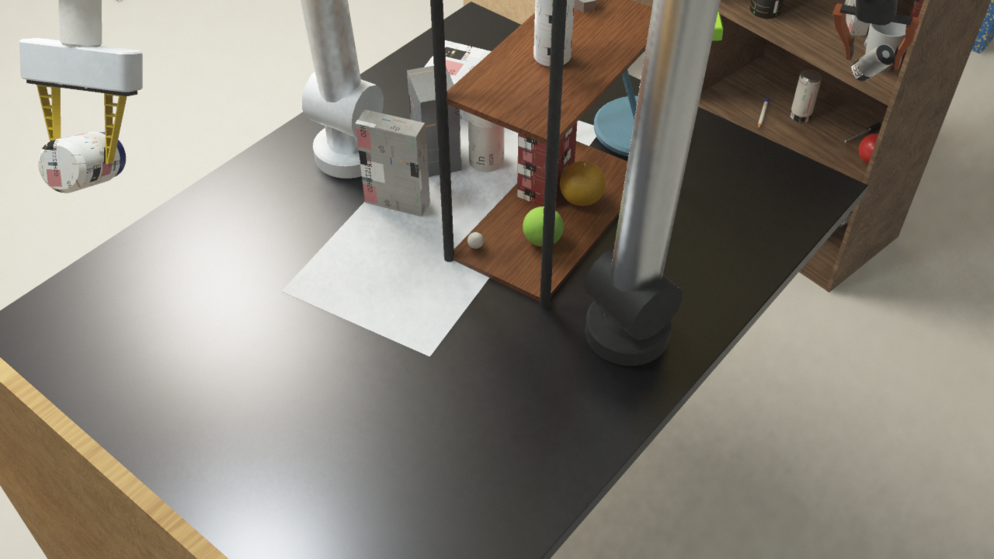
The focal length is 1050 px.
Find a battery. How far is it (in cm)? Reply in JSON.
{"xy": [873, 62], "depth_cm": 150.8}
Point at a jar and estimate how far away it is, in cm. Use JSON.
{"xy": [78, 162], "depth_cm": 123.7}
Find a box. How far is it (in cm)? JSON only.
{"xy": [394, 162], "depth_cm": 167.8}
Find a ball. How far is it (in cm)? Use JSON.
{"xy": [475, 240], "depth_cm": 166.4}
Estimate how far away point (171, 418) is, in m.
1.472
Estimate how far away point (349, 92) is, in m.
1.713
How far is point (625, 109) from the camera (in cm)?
191.4
